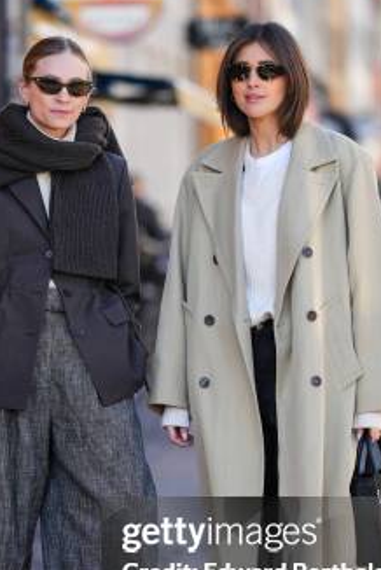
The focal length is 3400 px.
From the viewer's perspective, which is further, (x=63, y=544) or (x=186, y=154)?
(x=186, y=154)

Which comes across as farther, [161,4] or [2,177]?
[161,4]

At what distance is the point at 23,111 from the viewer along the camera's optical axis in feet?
26.9

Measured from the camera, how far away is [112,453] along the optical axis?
26.9 ft

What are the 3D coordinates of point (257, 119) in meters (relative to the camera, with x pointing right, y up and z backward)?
(0.16, 0.39, -8.06)

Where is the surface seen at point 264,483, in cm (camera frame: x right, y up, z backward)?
(18, -47, -805)

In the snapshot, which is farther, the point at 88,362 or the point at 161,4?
the point at 161,4

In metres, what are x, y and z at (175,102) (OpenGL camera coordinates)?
(-0.14, 1.73, -32.36)

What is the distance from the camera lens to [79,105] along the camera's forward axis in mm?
8165

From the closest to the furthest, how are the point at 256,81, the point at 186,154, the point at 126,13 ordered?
the point at 256,81 < the point at 126,13 < the point at 186,154

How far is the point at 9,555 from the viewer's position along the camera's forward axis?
8.27 m

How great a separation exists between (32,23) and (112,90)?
2716 mm

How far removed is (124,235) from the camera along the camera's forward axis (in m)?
8.23

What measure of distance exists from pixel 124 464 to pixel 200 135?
158 feet

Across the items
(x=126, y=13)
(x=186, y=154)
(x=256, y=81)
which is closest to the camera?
(x=256, y=81)

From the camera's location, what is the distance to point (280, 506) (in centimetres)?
799

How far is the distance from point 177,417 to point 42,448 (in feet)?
1.15

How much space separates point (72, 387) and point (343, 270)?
28.4 inches

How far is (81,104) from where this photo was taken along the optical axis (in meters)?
8.17

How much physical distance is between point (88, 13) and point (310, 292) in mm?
21321

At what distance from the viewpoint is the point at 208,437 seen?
7936mm

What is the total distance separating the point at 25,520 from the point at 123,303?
1.90ft

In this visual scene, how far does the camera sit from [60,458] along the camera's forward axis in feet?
27.0
